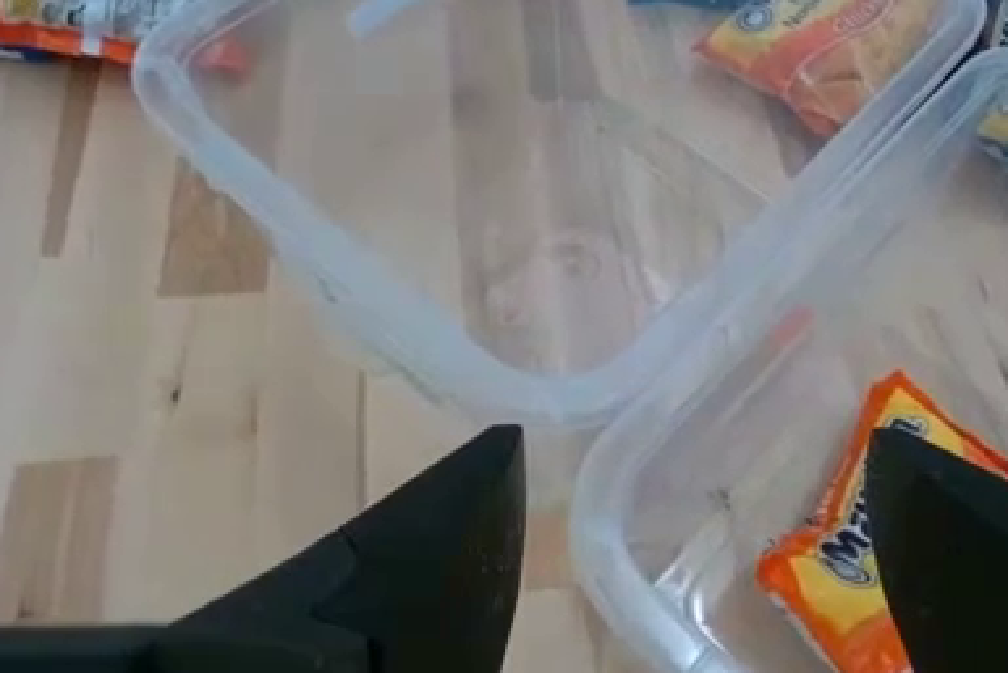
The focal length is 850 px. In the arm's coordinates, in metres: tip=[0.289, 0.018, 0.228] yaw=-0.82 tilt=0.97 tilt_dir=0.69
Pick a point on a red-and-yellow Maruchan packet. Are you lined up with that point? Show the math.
Red-and-yellow Maruchan packet: at (826, 35)
Spot straight below the gripper: (629, 646)
Error right in the image ≈ 0.099 m
Error up in the image ≈ 0.289 m
Image right, in the arm's axes = (cos(yaw), sin(yaw)) = (cos(-0.82), sin(-0.82)) = (0.682, -0.731)
Image up, in the arm's axes = (-sin(yaw), cos(yaw)) = (0.731, 0.682)
Move = error right × image right + error up × image up = 0.099 × (0.682, -0.731) + 0.289 × (0.731, 0.682) = (0.279, 0.125) m
Target = tip + move = (0.289, 0.018) + (0.279, 0.125) = (0.568, 0.143) m
Length of the move = √(0.279² + 0.125²) = 0.306 m
Lined up (within 0.02 m)? 0.306 ≥ 0.02, so no
